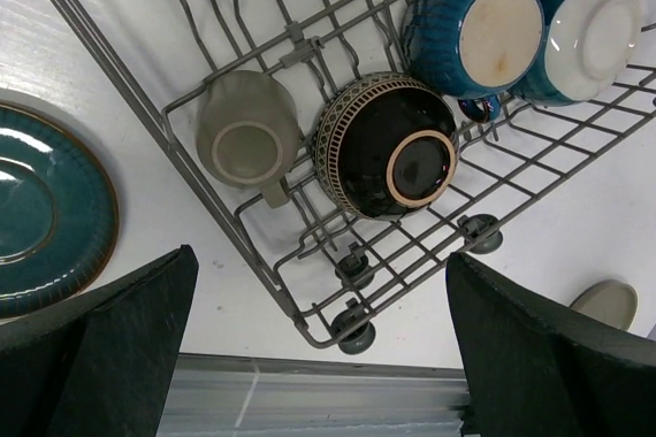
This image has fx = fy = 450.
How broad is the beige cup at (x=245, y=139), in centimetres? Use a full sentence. The real width of the beige cup at (x=245, y=139) is roughly 6.2 cm.
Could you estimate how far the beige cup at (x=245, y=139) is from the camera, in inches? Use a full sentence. The camera is separated from the beige cup at (x=245, y=139) by 10.0 in.
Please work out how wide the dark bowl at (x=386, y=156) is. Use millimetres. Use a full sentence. A gripper closing on the dark bowl at (x=386, y=156) needs an opening of about 100 mm.
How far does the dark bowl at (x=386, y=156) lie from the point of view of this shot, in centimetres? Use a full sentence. The dark bowl at (x=386, y=156) sits 28.8 cm from the camera.
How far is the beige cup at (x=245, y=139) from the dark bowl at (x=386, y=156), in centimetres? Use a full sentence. The distance separating the beige cup at (x=245, y=139) and the dark bowl at (x=386, y=156) is roughly 9.0 cm.
